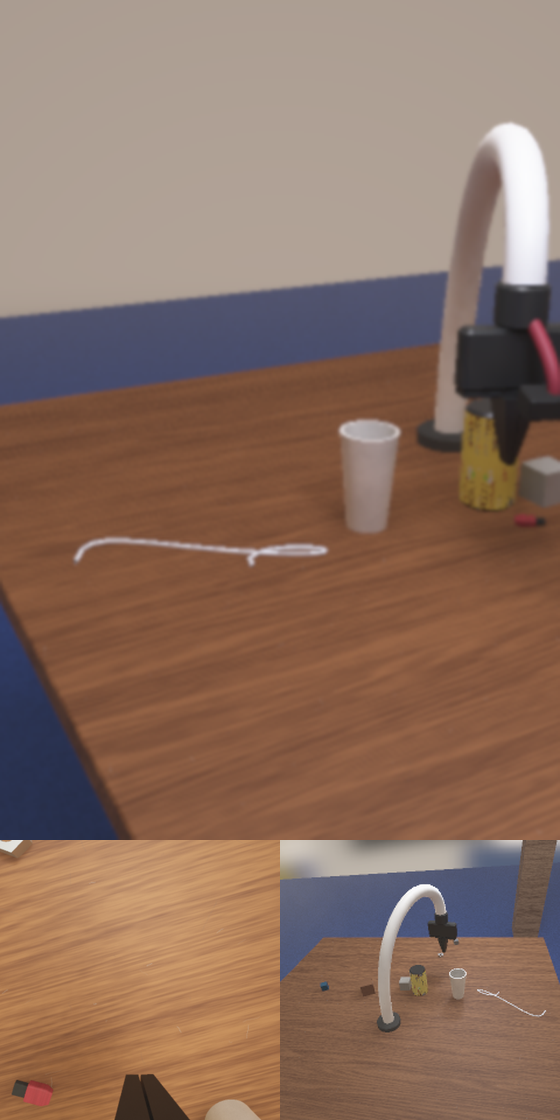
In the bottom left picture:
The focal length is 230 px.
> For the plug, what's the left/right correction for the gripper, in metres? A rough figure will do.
Left by 0.08 m.
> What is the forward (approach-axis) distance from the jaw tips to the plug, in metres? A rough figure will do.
0.10 m.
